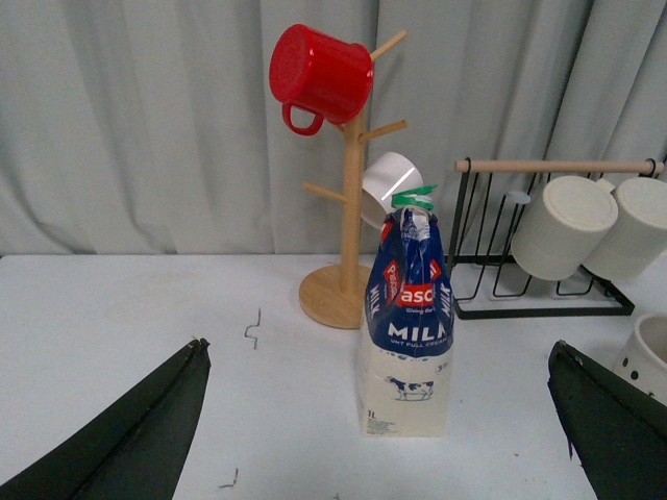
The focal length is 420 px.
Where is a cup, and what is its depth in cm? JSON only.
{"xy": [320, 73], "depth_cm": 34.3}
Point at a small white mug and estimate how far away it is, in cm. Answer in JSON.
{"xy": [573, 214], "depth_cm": 41.6}
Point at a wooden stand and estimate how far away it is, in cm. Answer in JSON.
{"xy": [331, 291], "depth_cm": 52.9}
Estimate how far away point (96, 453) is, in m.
0.064
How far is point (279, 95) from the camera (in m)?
0.363
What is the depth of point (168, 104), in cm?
47.0
